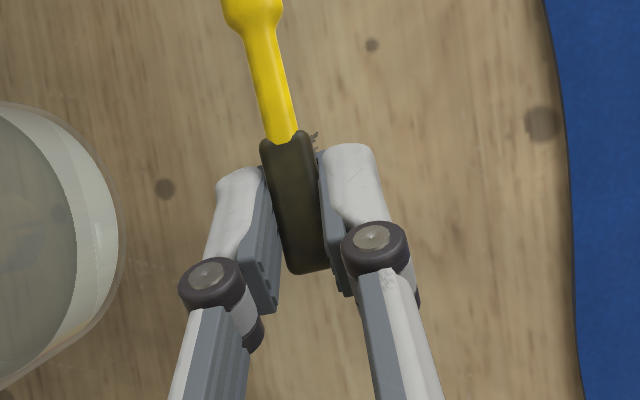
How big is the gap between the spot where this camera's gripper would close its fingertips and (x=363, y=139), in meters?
0.079

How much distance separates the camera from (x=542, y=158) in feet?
0.621

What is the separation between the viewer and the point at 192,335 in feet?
0.316

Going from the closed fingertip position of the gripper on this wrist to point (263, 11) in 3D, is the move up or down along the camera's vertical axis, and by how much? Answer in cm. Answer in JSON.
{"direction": "up", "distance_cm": 4.6}

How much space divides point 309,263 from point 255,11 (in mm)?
56

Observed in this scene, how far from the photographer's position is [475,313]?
0.199 m

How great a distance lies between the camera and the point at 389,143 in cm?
20.0

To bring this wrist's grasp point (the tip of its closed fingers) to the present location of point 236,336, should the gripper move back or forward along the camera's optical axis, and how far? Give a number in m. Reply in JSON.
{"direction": "back", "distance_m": 0.027}

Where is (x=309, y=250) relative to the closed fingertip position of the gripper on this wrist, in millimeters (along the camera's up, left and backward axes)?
(-6, -2, -1)

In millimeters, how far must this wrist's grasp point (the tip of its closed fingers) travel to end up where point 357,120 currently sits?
80

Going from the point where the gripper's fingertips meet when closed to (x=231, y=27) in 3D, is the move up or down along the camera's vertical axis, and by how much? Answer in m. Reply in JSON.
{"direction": "up", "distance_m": 0.043}

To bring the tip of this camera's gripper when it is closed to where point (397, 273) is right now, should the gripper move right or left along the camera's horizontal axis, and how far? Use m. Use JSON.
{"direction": "right", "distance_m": 0.018}

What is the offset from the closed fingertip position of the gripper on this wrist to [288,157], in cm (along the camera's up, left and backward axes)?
(1.4, 0.3, -0.1)

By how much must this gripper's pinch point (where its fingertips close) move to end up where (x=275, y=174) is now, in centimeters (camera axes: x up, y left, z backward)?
(1.0, 0.6, -0.1)

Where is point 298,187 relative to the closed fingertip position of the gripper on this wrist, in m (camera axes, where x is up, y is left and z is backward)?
(0.008, 0.000, -0.001)

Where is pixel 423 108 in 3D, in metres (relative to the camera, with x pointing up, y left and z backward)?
(0.030, -0.034, -0.196)

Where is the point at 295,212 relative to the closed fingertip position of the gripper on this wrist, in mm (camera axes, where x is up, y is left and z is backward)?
(2, 1, -1)

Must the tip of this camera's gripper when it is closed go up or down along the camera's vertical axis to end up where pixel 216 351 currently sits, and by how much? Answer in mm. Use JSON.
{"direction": "down", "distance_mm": 19}
